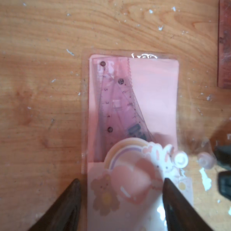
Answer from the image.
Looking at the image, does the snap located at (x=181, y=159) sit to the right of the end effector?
yes
